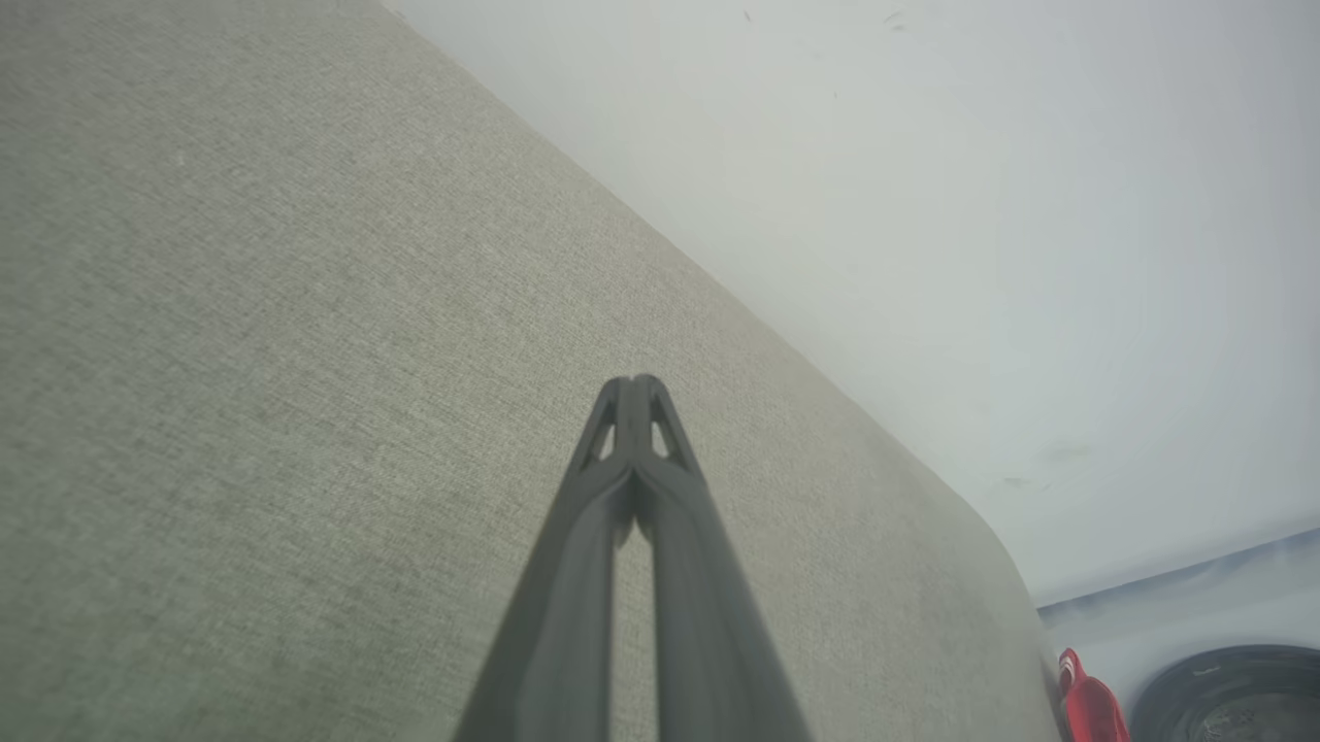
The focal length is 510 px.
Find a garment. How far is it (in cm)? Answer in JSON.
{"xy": [1087, 709], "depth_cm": 43.9}
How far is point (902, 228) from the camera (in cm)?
60.8
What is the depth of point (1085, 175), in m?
0.55
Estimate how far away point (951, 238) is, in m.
0.61
